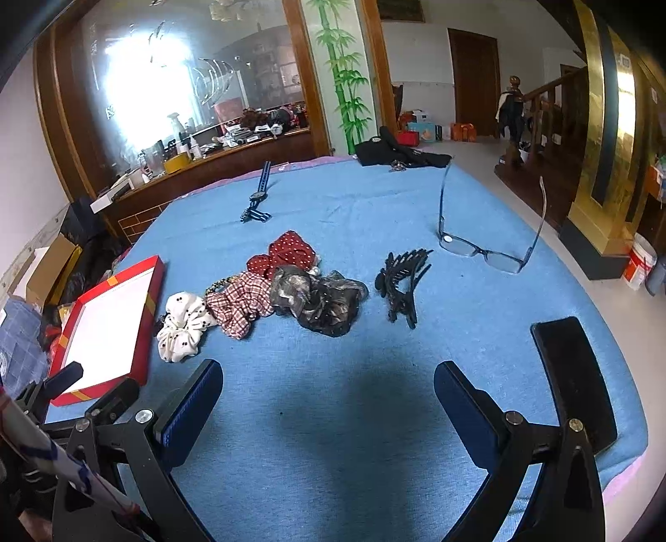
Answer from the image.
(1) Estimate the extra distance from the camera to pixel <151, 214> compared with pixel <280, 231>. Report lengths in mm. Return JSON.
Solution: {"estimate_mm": 498}
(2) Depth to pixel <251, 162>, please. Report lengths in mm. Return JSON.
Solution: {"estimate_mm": 813}
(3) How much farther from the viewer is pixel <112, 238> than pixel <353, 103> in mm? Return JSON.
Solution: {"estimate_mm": 212}
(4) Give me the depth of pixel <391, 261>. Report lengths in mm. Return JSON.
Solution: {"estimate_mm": 278}
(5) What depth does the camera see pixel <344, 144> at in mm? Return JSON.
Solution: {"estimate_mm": 933}
